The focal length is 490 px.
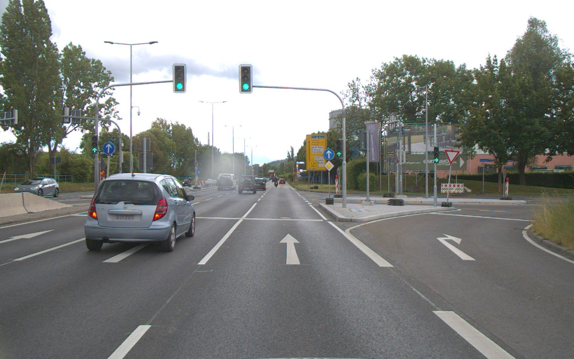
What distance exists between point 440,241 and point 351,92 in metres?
58.2

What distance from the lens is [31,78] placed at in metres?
54.8

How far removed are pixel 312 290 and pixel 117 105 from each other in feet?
240

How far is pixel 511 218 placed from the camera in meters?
21.2

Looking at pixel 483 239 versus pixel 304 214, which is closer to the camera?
pixel 483 239

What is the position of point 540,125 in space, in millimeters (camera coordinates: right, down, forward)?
(23528, -4748, 45217)

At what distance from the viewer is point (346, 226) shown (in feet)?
52.9

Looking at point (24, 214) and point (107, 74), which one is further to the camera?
point (107, 74)

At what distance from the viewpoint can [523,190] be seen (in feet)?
164

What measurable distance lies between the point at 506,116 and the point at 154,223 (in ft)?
142

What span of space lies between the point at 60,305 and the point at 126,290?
0.96 m

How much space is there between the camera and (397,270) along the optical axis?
8477 millimetres

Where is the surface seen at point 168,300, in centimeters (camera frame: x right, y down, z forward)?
(-153, 148, 631)

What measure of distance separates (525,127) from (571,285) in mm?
42283

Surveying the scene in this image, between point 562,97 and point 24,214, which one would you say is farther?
point 562,97

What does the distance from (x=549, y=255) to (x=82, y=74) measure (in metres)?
71.0

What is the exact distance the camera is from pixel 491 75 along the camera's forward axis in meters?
49.0

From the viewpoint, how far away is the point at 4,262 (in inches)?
345

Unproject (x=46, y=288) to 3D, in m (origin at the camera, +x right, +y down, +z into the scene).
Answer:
(-3.33, 1.44, 6.82)

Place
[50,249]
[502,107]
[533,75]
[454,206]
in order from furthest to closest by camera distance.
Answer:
[533,75]
[502,107]
[454,206]
[50,249]

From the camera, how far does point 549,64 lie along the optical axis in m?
50.9

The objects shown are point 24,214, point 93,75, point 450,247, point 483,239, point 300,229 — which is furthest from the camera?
point 93,75

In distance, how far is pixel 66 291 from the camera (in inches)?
261
